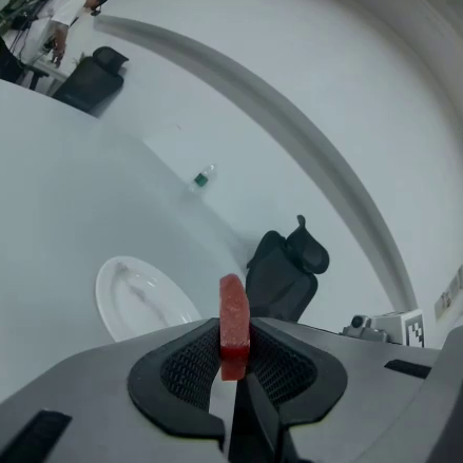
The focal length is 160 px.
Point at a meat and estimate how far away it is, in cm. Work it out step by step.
Location: (234, 313)
Edge pixels: (219, 328), (249, 328)
Size in the image = 249 − 219 = 30 px
Actual size ≈ 1.9 cm
Distance = focal length × actual size ÷ size in the image = 160 × 1.9 ÷ 30 = 10.1 cm
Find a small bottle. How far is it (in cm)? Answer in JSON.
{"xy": [200, 176], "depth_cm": 84.2}
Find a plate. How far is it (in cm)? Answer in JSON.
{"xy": [137, 297], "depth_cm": 16.8}
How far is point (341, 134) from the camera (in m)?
0.618
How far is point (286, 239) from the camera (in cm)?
59.3
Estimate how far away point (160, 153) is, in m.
0.877
